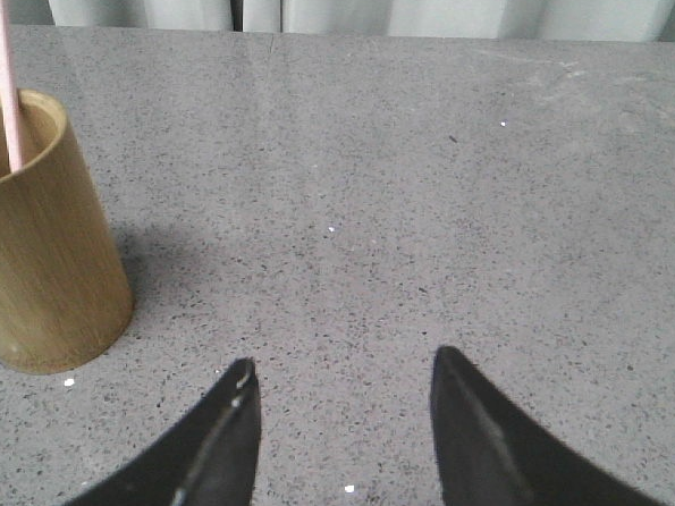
measured depth of pixel 184,289: 35.2 centimeters
pixel 205,423 depth value: 8.6 centimeters
distance from camera to pixel 323,467: 27.8 centimeters
farther from viewpoint pixel 462,244 vs pixel 396,65: pixel 396,65
farther from camera (pixel 243,444 vs pixel 551,38): pixel 551,38
point-to-point distance pixel 396,65–pixel 243,444: 52.1 centimeters
